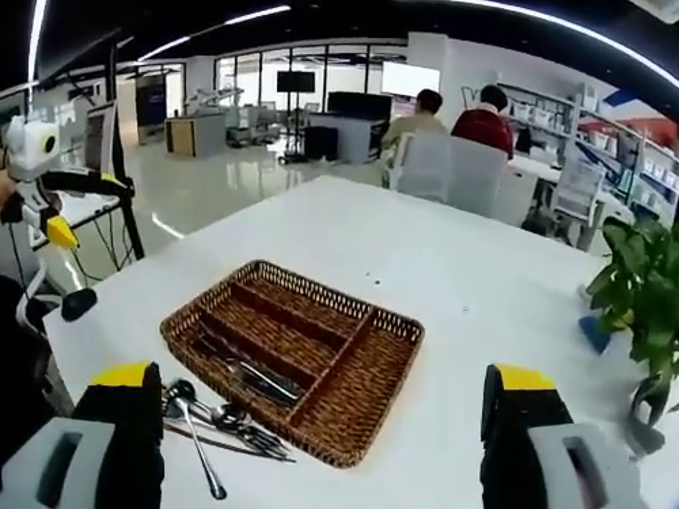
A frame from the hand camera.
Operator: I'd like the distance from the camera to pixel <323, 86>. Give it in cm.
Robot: It's about 519.3 centimeters away.
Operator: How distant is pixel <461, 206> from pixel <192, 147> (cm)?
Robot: The distance is about 480.0 centimeters.
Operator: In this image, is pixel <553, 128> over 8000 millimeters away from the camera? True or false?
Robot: False
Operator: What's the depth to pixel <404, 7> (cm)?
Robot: It's 322.6 centimeters away.
